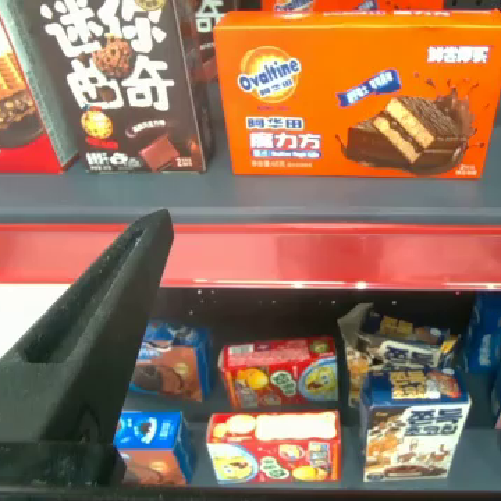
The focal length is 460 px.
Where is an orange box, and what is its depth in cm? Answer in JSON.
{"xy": [361, 91], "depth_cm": 26.7}
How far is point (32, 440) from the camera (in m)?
0.06
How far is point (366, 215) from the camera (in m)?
0.27
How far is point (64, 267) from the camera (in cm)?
28.5
